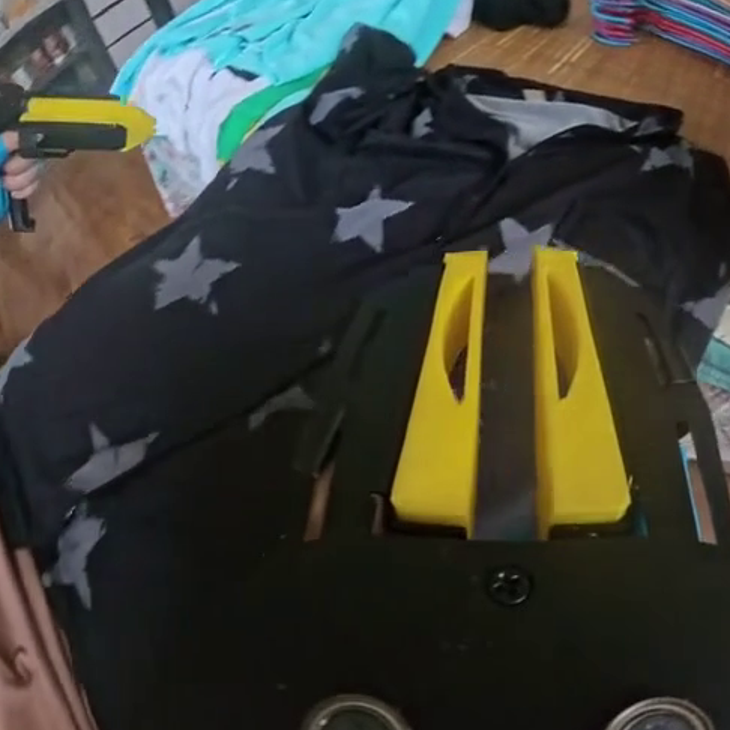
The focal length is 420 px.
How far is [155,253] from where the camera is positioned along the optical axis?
41.8 cm

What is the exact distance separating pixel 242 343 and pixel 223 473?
0.114 m

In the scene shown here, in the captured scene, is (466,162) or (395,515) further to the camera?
(466,162)

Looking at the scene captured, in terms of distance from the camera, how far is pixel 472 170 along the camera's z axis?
39.6 centimetres

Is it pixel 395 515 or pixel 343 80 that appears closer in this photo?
pixel 395 515

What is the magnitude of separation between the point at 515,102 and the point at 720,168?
262mm

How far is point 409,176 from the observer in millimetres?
422

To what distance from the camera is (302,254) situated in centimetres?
40.6

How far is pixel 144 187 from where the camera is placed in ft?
6.056

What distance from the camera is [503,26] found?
0.554 meters

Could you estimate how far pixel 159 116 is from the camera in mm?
722

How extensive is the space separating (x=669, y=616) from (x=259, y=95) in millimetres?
661

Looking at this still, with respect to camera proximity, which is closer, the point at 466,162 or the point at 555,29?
the point at 466,162

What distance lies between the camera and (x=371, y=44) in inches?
17.97

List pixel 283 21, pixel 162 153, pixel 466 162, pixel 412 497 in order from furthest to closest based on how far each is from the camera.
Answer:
pixel 162 153 > pixel 283 21 > pixel 466 162 > pixel 412 497

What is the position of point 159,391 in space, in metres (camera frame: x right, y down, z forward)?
(-0.175, 0.029, 0.355)

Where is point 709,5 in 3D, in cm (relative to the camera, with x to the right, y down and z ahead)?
(56.5, -61.7, 36.3)

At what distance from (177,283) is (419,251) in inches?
9.26

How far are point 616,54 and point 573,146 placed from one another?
0.337 metres

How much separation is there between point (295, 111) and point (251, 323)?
287mm

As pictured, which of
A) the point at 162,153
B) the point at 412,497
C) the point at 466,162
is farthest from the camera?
the point at 162,153

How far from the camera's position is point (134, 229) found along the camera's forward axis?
1.715 meters

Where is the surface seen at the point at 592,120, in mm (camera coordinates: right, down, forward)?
(249, -275, 370)
